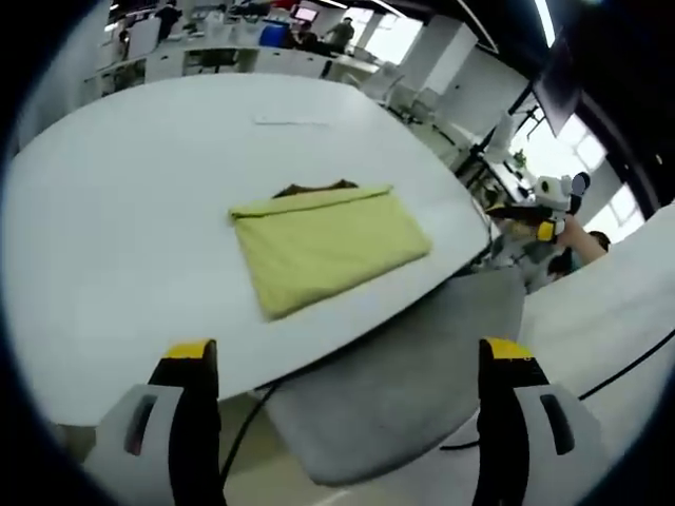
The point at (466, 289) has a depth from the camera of 41.8 cm.
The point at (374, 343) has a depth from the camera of 31.4 cm.
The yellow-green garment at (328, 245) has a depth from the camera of 36.3 cm.
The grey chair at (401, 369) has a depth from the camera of 29.5 cm.
